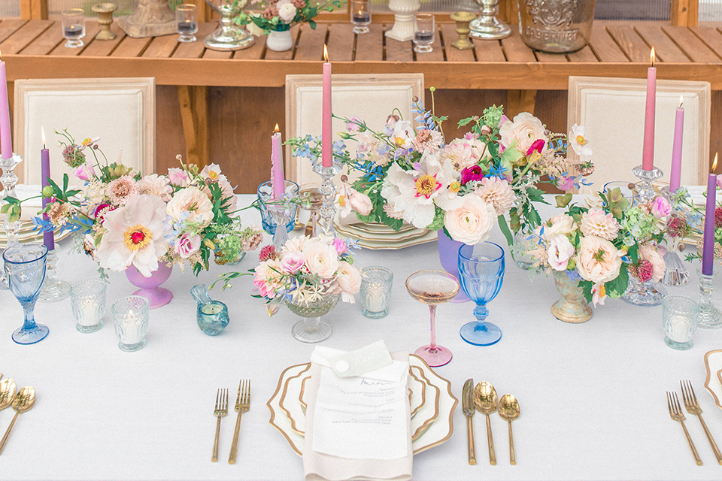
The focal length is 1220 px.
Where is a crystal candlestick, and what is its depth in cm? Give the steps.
Position in the image: (635, 285)
Edges: (644, 170), (644, 305)
Size in pixels = 305 - 170 = 135 px
Actual size ≈ 22.3 cm
Depth = focal length · actual size / size in pixels = 1220 · 22.3 / 135 = 201.5 cm
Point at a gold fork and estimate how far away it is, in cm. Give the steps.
Position in the image: (240, 410)
Edges: (231, 464), (246, 379)
Size in pixels = √((246 - 231)² + (464 - 379)²) = 86 px
Actual size ≈ 12.3 cm
Depth = focal length · actual size / size in pixels = 1220 · 12.3 / 86 = 174.5 cm
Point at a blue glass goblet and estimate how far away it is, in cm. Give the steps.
Position in the image: (481, 288)
Edges: (480, 345), (482, 242)
Size in pixels = √((482 - 480)² + (345 - 242)²) = 103 px
Actual size ≈ 16.0 cm
Depth = focal length · actual size / size in pixels = 1220 · 16.0 / 103 = 189.5 cm
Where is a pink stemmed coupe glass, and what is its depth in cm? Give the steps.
Position in the image: (433, 297)
Edges: (432, 270), (435, 367)
Size in pixels = √((435 - 432)² + (367 - 270)²) = 97 px
Actual size ≈ 14.6 cm
Depth = focal length · actual size / size in pixels = 1220 · 14.6 / 97 = 183.6 cm
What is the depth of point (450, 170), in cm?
193.3
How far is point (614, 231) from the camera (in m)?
1.859
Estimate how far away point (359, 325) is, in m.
1.962
